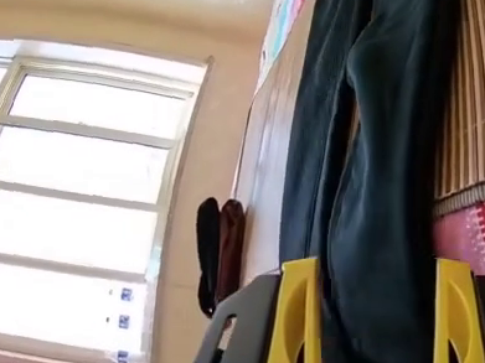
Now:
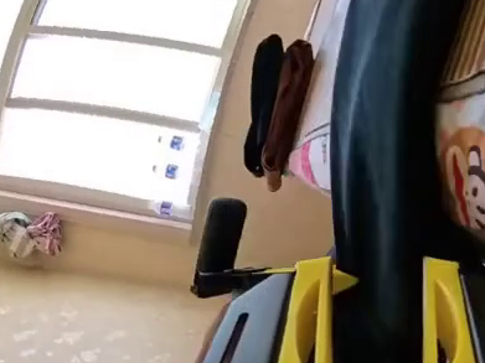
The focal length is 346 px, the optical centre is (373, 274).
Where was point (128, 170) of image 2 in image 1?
[83, 322]
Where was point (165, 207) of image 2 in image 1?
[122, 356]
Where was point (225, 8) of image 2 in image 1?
[157, 166]
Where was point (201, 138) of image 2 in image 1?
[148, 289]
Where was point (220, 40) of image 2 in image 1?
[155, 196]
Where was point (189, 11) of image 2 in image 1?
[125, 168]
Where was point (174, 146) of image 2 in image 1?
[124, 298]
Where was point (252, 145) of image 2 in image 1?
[205, 292]
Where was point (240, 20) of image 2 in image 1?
[171, 177]
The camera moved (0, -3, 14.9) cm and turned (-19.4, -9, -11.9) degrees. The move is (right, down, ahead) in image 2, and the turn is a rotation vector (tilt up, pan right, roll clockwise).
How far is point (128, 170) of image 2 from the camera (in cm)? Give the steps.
In image 1: (83, 322)
Lens distortion: too large to triangulate
Depth: about 164.5 cm
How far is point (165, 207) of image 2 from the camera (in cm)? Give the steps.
In image 1: (122, 356)
Lens distortion: too large to triangulate
Depth: about 174.2 cm
